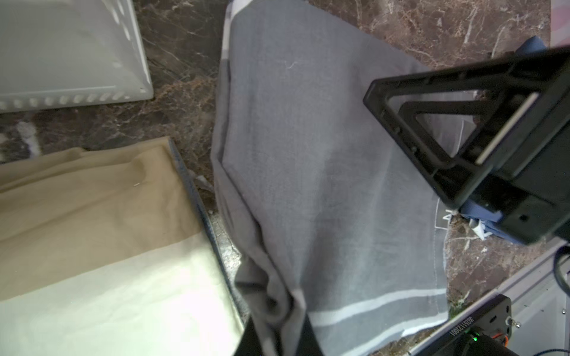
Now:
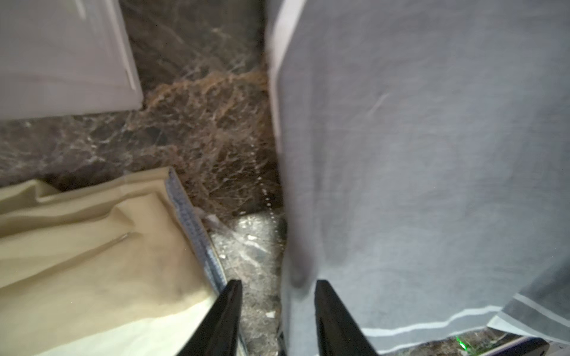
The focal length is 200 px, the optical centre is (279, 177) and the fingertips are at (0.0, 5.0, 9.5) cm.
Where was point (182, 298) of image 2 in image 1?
[181, 228]
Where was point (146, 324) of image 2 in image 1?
[154, 254]
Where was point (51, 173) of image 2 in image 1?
[86, 144]
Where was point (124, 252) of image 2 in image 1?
[138, 190]
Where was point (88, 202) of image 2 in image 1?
[113, 156]
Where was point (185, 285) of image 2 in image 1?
[184, 216]
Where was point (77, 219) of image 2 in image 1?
[107, 163]
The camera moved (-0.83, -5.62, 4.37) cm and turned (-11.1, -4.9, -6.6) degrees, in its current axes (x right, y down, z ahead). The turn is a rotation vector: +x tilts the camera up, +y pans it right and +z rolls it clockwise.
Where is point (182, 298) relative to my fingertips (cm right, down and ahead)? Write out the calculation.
In image 1: (181, 228)
Lens distortion: small
Corrected for the turn = (181, 228) rotated by (11.1, 4.9, 6.6) degrees = (201, 177)
Disparity in y = 177 - 298 = -121 px
Pixels from centre = 177 - 177 = 0 px
Depth = (focal length × move down - pixels from centre × move ahead) / disparity = (200 × (-5.62) - 0 × 4.37) / (-121) = (-1124 - 0) / (-121) = -1124 / (-121) = 9.3 cm
Right of the camera ≈ -4.5 cm
Down from the camera ≈ 5.3 cm
From the fingertips = (right, down, depth) - fingertips = (-4.5, 5.3, 9.3) - (0.0, 5.0, 9.5) = (-4.5, 0.3, -0.2) cm
Between the fingers? maybe
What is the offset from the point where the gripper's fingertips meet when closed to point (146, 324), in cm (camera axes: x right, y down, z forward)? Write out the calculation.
In image 1: (154, 254)
Lens distortion: small
Corrected for the turn = (154, 254) rotated by (11.1, 4.9, 6.6) degrees = (176, 197)
Disparity in y = 197 - 324 = -127 px
Pixels from centre = 197 - 177 = 20 px
Depth = (focal length × move down - pixels from centre × move ahead) / disparity = (200 × (-5.62) - 20 × 4.37) / (-127) = (-1124 - 87.4) / (-127) = -1211.4 / (-127) = 9.5 cm
Right of the camera ≈ -6.4 cm
Down from the camera ≈ 6.6 cm
From the fingertips = (right, down, depth) - fingertips = (-6.4, 6.6, 9.5) - (0.0, 5.0, 9.5) = (-6.4, 1.6, 0.0) cm
Between the fingers? no
